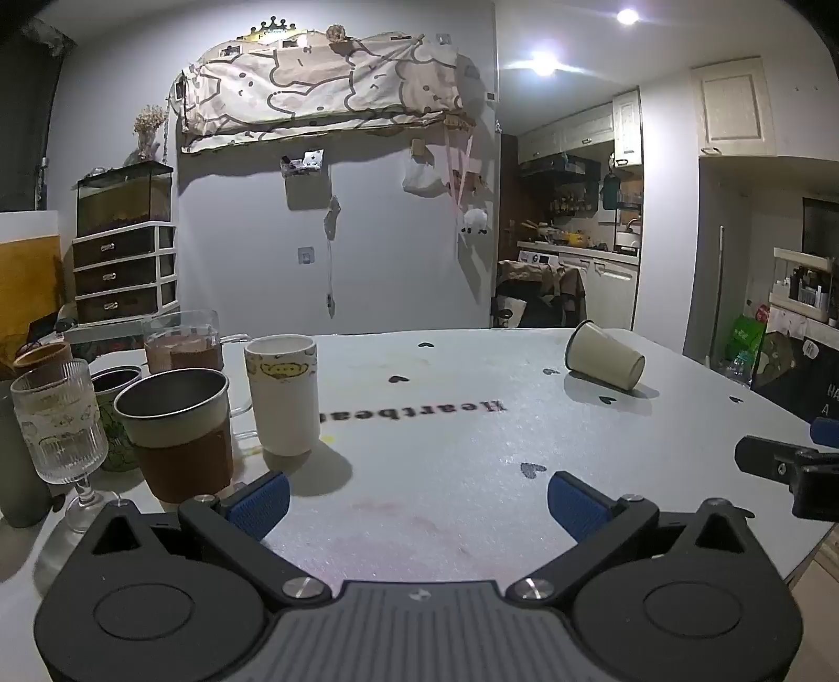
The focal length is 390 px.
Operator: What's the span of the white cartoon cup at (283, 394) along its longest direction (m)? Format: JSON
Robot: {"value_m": 0.114}
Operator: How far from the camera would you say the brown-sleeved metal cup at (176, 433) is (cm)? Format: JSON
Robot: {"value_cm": 19.8}
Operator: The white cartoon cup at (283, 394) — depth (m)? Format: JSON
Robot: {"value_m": 0.316}
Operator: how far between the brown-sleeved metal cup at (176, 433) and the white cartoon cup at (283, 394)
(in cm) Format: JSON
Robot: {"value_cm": 12.3}
